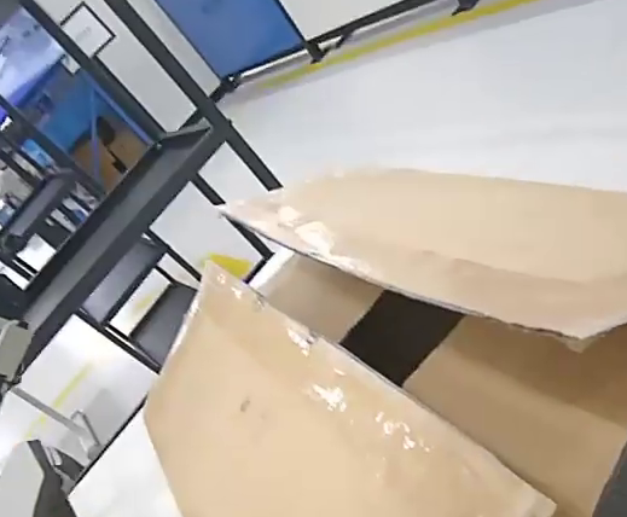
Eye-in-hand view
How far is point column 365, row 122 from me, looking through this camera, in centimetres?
About 281.2 centimetres
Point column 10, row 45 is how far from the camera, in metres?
About 3.258 metres
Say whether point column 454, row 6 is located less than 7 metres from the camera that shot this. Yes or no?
Yes
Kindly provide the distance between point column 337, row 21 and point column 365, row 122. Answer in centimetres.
About 118.9 centimetres
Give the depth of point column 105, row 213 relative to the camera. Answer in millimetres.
About 1152 millimetres
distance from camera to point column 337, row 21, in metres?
About 3.719 metres
